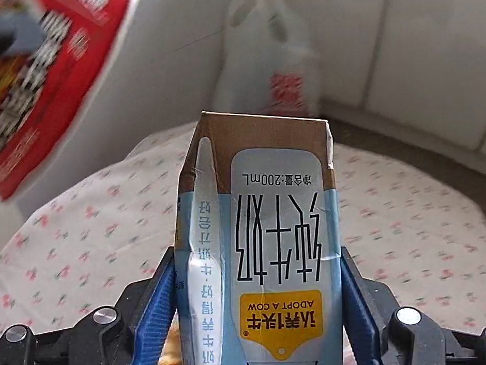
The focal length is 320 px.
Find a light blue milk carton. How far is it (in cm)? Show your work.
Location: (257, 227)
Edge pixels: (177, 282), (340, 276)
Apparent size = sqrt((340 - 177)**2 + (282 - 276)**2) = 163 px
Actual size ~ 5.2 cm
Distance from the camera = focal length * actual size / apparent size = 320 * 5.2 / 163 = 10.2 cm
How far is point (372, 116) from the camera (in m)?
0.936
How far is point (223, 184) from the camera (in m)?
0.105
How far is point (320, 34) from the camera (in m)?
0.842
